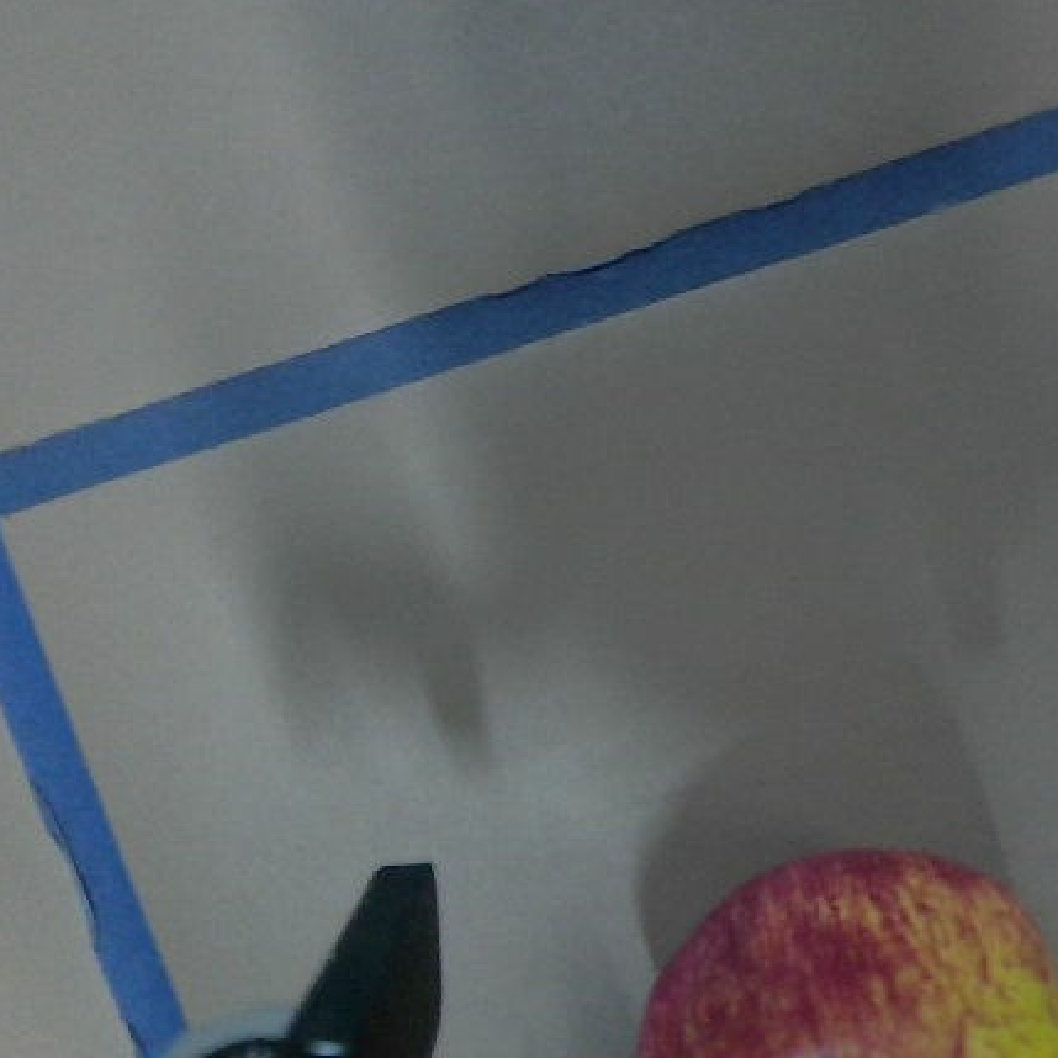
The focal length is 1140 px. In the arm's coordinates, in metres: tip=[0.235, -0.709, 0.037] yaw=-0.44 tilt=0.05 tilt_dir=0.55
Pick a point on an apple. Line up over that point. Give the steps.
Apple: pixel (874, 953)
Going straight down, the gripper lands at: (760, 797)
Gap right in the image ≈ 0.011 m
Gap up in the image ≈ -0.005 m
Image right, in the arm's axes = (cos(yaw), sin(yaw)) = (cos(-0.44), sin(-0.44)) = (0.905, -0.426)
Image up, in the arm's axes = (-sin(yaw), cos(yaw)) = (0.426, 0.905)
Move = gap right × image right + gap up × image up = 0.011 × (0.905, -0.426) + (-0.005) × (0.426, 0.905) = (0.008, -0.009) m
Goal = tip + move = (0.235, -0.709) + (0.008, -0.009) = (0.243, -0.718) m
Length of the move = √(0.008² + (-0.009)²) = 0.012 m
Lined up already (within 0.02 m)? 0.012 < 0.02, so yes
